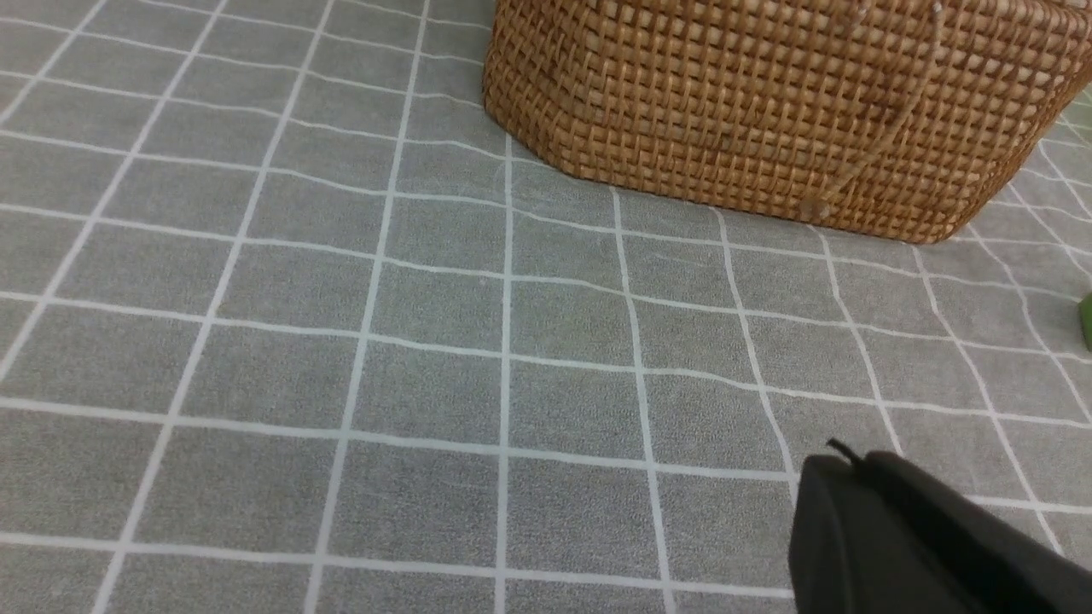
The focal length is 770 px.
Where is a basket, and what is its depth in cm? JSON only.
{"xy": [768, 103], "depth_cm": 33.1}
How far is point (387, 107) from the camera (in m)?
0.37
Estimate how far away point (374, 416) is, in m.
0.25
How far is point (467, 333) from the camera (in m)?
0.28
